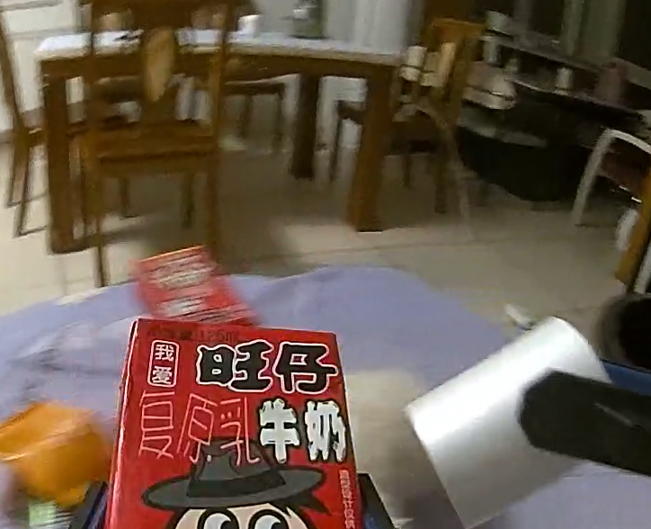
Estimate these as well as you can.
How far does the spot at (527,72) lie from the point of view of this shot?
It's roughly 3.678 meters from the lens.
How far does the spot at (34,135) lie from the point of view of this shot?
It's roughly 1.909 meters from the lens.
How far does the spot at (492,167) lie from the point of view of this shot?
It's roughly 3.321 meters from the lens.
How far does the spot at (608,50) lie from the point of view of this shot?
It's roughly 4.564 meters from the lens.
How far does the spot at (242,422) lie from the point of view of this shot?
It's roughly 0.098 meters from the lens.
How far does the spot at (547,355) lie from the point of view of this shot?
It's roughly 0.108 meters from the lens.
